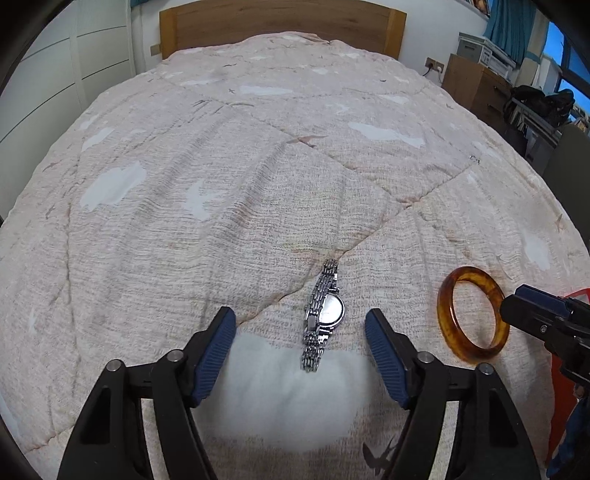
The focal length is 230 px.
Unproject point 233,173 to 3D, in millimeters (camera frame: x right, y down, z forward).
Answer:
(-60, -71, 192)

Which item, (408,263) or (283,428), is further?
(408,263)

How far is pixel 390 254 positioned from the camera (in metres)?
0.155

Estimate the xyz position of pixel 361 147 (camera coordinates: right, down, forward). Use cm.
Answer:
(7.5, -12.6, 24.9)

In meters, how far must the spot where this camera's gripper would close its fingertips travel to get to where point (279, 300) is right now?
0.013

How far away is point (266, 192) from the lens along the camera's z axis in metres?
0.180

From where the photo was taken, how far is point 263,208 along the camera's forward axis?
0.556ft

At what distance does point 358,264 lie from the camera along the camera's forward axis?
0.149m

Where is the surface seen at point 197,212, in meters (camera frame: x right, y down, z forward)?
(-0.079, -0.030, 0.161)

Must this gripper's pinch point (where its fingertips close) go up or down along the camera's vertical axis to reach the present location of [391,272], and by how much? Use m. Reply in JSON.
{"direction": "up", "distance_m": 0.020}

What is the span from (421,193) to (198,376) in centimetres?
23.7

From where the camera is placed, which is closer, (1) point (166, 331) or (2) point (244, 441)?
(2) point (244, 441)

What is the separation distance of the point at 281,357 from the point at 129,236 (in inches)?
5.75

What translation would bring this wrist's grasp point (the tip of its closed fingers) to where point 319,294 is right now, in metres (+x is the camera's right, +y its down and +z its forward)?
(0.012, -0.009, 0.004)

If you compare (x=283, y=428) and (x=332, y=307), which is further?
(x=332, y=307)

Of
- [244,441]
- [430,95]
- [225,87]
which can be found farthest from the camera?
[430,95]

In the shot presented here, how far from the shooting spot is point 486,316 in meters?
0.127

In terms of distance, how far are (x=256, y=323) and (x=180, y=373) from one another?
2.33 inches

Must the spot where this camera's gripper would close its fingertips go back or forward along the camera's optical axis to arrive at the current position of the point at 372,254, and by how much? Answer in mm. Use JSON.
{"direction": "forward", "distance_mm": 23}

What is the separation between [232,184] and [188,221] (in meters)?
0.051

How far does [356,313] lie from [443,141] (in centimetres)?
40.1

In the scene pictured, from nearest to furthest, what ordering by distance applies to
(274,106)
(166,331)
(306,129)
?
(166,331) < (306,129) < (274,106)

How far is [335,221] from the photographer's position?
0.553ft

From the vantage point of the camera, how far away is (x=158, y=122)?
276 millimetres

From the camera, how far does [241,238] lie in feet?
0.495

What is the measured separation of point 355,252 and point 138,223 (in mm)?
172

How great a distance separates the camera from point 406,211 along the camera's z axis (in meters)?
0.184
